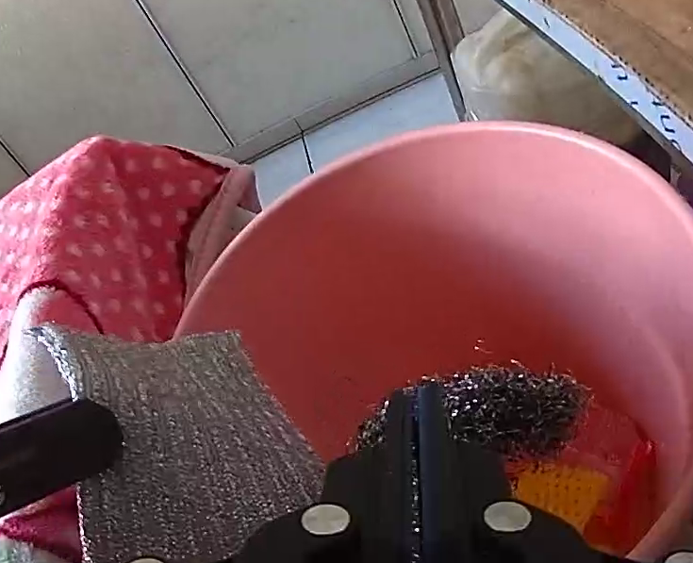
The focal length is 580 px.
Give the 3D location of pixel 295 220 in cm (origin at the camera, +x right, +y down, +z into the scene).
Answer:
(-2.5, -2.9, 27.9)

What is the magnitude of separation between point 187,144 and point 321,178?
902 millimetres

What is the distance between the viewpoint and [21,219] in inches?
12.58

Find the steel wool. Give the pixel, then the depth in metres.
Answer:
[494,402], 0.153 metres

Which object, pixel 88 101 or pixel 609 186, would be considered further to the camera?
pixel 88 101

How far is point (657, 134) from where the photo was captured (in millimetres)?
190

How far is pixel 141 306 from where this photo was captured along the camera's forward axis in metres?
0.29

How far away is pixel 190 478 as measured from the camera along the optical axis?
143mm

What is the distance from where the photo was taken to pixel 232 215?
1.191 feet

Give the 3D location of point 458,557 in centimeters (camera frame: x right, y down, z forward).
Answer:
(1.5, 3.9, 7.5)

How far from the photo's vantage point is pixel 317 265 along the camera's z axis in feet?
0.95

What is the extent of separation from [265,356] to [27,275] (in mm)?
127

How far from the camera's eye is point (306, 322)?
29.8 cm

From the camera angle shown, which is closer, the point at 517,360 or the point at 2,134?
the point at 517,360

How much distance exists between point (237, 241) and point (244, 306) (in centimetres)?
3.0

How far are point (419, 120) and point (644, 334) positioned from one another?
2.747ft

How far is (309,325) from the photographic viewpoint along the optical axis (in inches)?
11.78

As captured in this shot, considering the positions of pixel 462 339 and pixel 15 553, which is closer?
pixel 15 553
